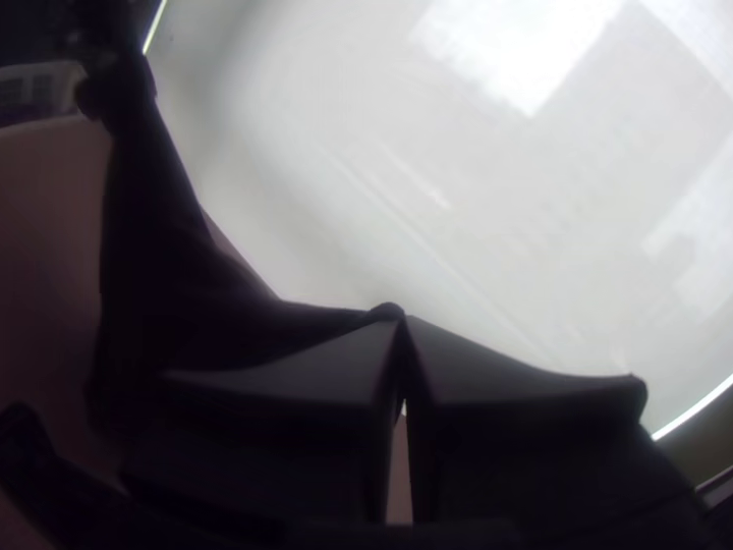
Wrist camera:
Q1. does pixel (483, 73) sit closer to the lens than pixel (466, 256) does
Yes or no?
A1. Yes.

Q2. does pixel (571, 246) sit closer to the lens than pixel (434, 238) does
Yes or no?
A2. Yes.

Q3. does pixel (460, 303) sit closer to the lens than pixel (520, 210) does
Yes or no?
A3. No.

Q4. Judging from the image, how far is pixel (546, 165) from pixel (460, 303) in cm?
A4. 28.9

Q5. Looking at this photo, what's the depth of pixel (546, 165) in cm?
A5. 47.5

